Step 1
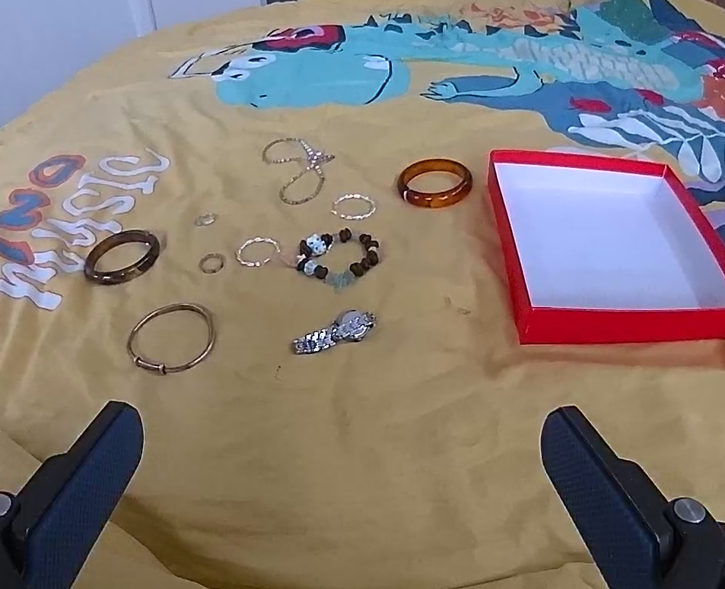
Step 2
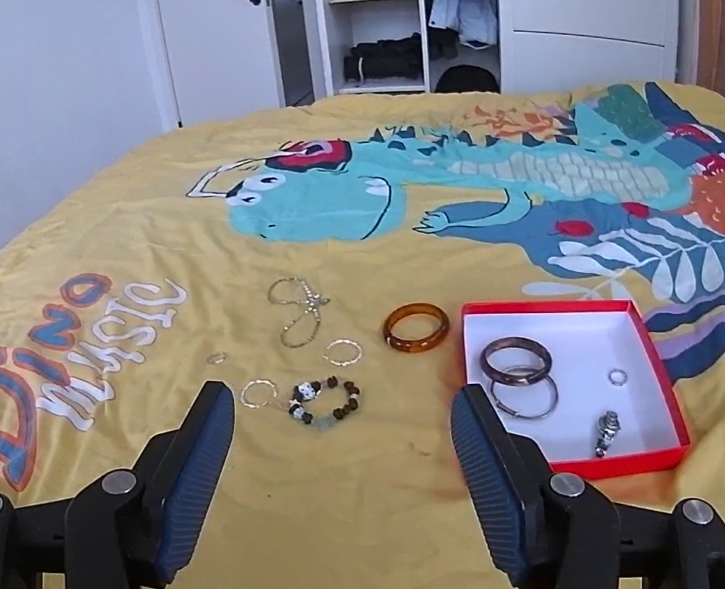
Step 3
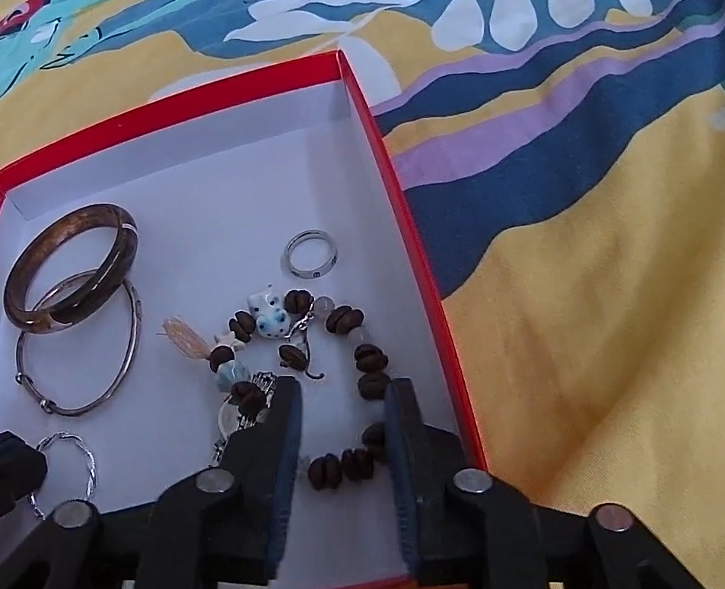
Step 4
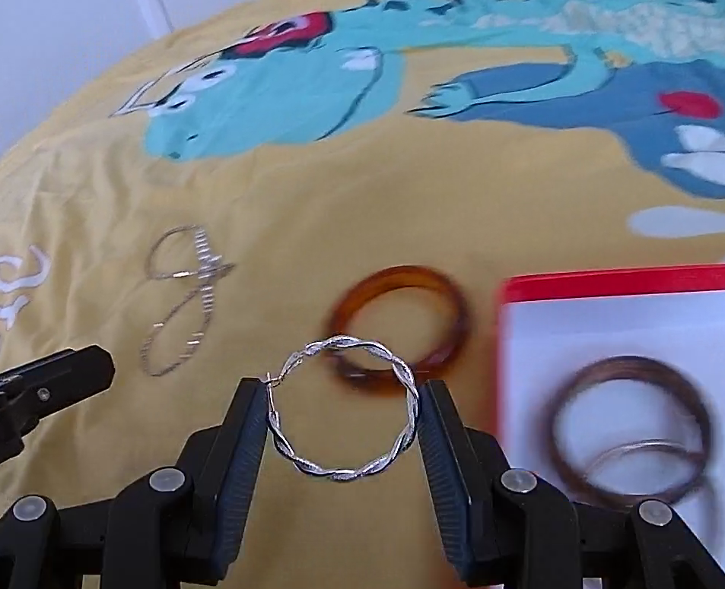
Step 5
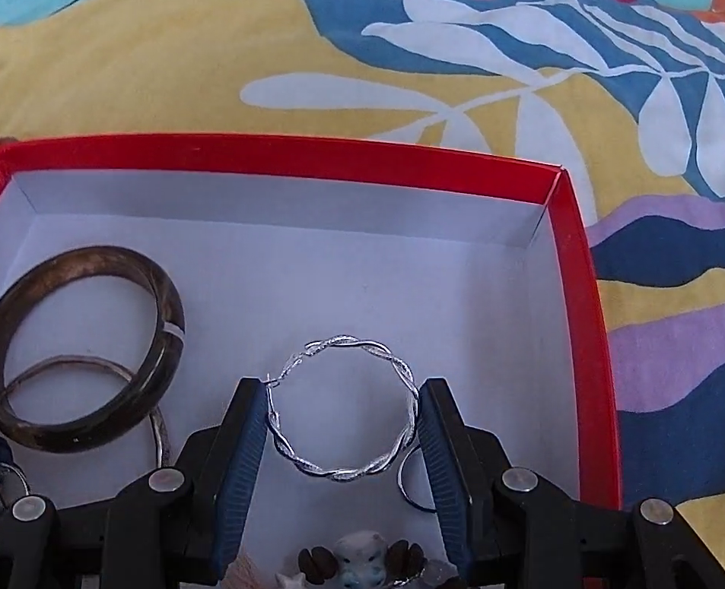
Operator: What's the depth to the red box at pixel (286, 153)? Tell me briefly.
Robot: The red box at pixel (286, 153) sits about 13.4 centimeters away.
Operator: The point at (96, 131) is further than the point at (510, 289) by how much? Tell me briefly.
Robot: The gap is 4.0 centimeters.
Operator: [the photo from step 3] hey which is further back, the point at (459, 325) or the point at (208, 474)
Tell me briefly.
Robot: That's the point at (459, 325).
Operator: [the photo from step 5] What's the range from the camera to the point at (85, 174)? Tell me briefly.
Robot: 14.3 centimeters, roughly.
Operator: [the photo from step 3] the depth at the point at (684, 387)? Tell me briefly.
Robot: Roughly 11.5 centimeters from the viewpoint.
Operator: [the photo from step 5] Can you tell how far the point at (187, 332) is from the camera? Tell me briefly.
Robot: The point at (187, 332) sits about 13.7 centimeters away.
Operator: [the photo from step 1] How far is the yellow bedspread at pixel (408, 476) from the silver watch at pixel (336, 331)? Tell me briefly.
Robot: About 12.1 centimeters.
